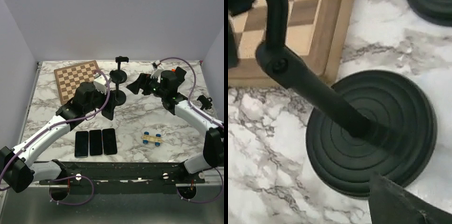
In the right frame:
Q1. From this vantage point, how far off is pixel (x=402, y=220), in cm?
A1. 11.2

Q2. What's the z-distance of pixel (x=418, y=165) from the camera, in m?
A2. 0.296

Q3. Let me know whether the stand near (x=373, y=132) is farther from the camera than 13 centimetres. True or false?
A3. True

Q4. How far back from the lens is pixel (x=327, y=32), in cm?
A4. 35.9

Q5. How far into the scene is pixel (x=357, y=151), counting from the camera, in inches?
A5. 12.4

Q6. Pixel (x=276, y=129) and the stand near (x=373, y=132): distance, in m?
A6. 0.112

